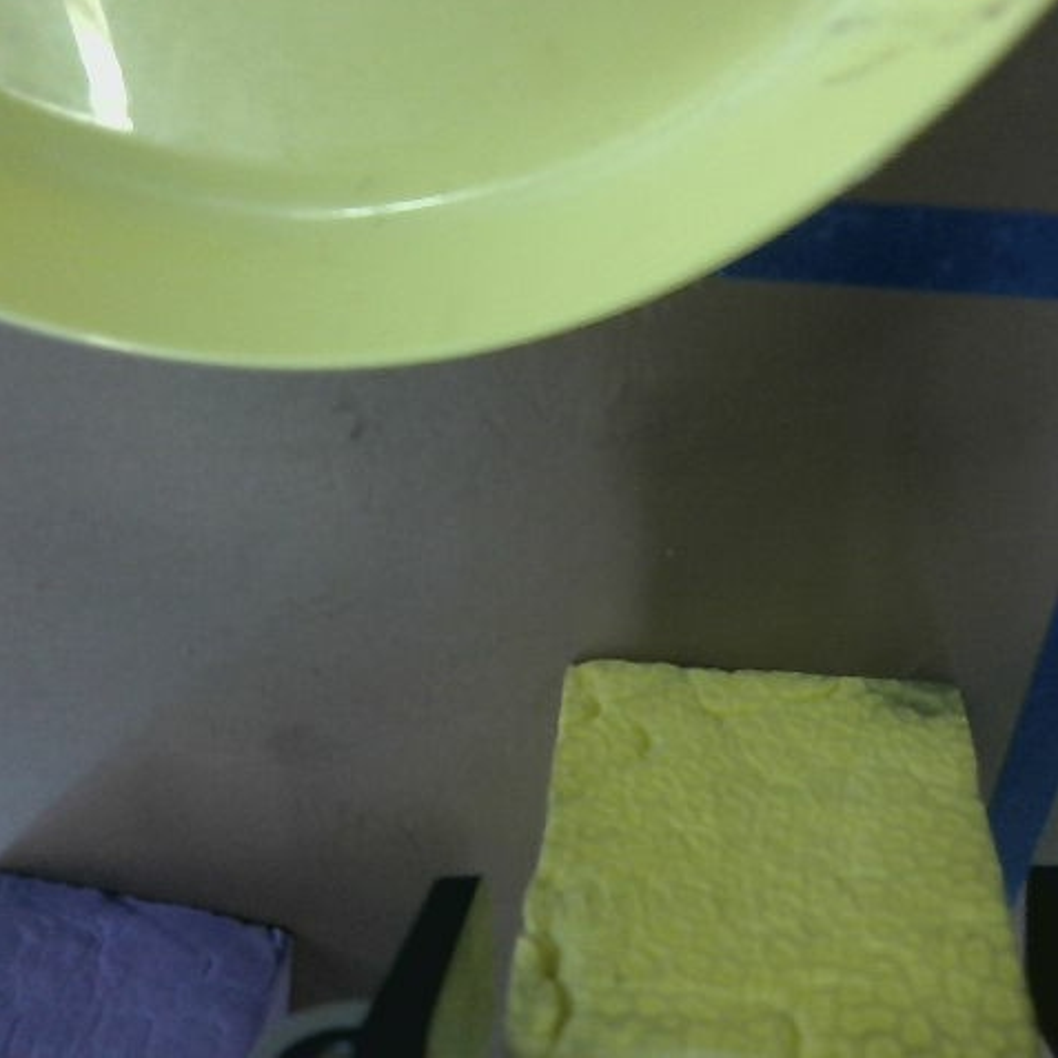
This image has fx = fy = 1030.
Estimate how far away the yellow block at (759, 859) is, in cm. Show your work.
Real size ≈ 5.7 cm
Edges: (540, 859), (997, 859)
Size in pixels = 997 - 540 = 457 px
Distance = focal length · real size / size in pixels = 1030 · 5.7 / 457 = 12.8 cm
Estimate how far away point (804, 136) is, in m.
0.101
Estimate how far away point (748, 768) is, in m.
0.139
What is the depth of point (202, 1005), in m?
0.180
